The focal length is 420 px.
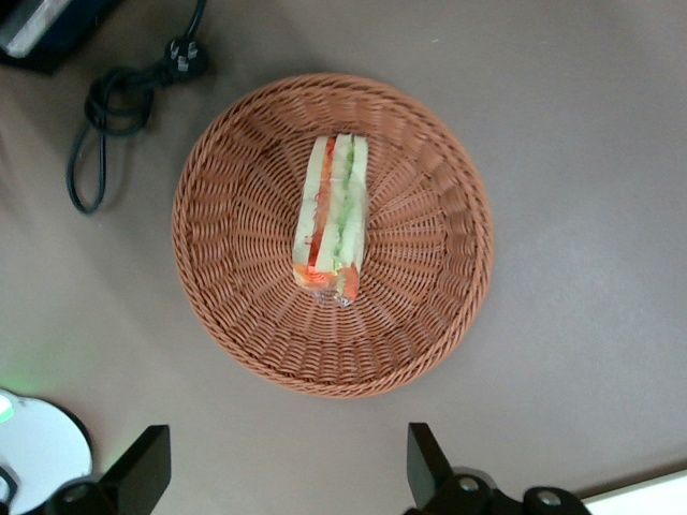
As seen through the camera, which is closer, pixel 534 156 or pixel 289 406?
pixel 534 156

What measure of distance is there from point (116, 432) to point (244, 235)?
32.8cm

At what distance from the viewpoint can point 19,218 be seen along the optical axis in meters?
0.48

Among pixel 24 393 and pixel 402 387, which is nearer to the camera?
pixel 402 387

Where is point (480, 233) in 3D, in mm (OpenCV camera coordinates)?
(111, -24, 345)

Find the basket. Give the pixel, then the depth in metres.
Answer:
(451, 311), 0.378 metres

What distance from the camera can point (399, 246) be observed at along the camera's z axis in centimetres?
39.8

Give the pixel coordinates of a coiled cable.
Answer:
(103, 118)

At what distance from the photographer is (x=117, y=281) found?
47.9 centimetres

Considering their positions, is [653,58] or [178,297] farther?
[178,297]

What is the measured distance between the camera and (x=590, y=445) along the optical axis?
1.409 feet

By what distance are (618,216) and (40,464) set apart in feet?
2.43

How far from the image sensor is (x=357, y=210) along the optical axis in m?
0.33

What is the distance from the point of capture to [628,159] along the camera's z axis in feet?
1.20

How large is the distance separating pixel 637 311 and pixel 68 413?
66.4cm

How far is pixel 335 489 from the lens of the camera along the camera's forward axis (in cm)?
49.5

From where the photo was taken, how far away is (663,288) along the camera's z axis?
38.3 cm

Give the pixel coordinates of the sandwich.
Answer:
[333,220]

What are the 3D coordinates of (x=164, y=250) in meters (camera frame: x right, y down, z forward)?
(-0.201, -0.013, 0.460)

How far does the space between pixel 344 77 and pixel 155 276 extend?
301mm
